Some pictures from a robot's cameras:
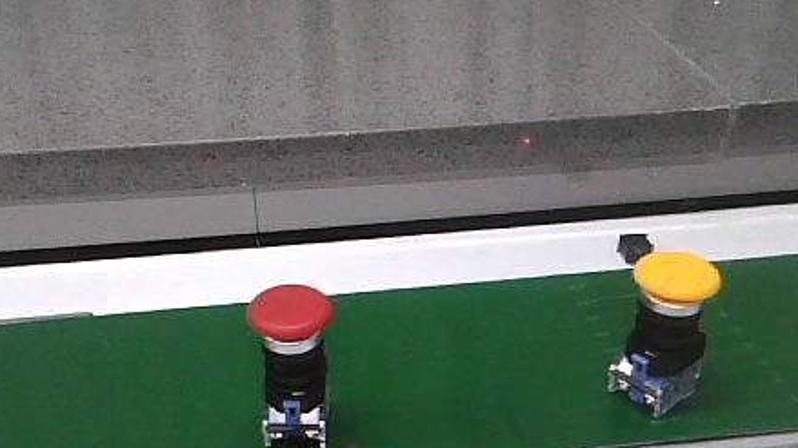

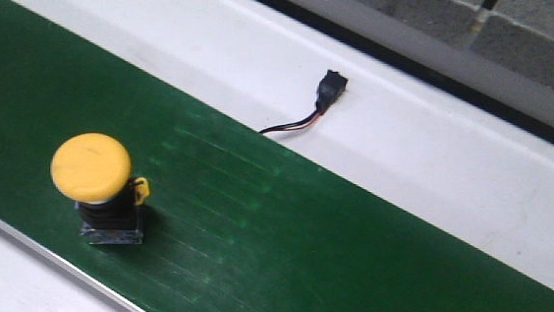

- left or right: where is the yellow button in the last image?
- Left
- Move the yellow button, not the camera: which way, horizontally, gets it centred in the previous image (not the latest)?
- Left
